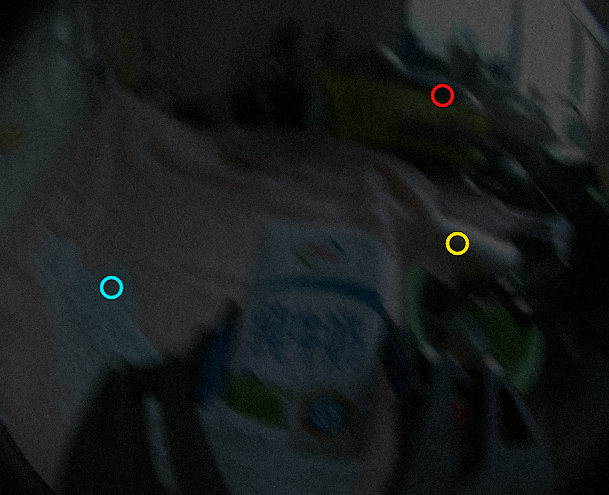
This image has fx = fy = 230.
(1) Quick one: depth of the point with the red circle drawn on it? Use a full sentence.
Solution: The point with the red circle drawn on it has a depth from the camera of 31.9 cm.
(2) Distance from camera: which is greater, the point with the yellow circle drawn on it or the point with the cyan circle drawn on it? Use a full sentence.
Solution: In this photo, of the point with the yellow circle drawn on it and the point with the cyan circle drawn on it, the more distant one is the point with the cyan circle drawn on it.
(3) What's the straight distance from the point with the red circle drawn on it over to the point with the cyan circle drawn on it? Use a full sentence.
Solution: The real-world distance between the point with the red circle drawn on it and the point with the cyan circle drawn on it is approximately 62.7 cm.
